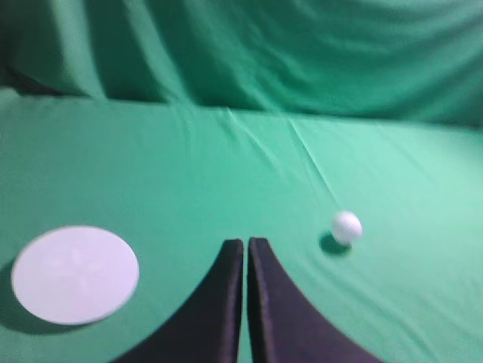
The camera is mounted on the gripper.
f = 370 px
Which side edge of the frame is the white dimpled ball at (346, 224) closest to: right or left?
right

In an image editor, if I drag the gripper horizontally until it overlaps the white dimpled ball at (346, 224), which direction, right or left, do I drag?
right

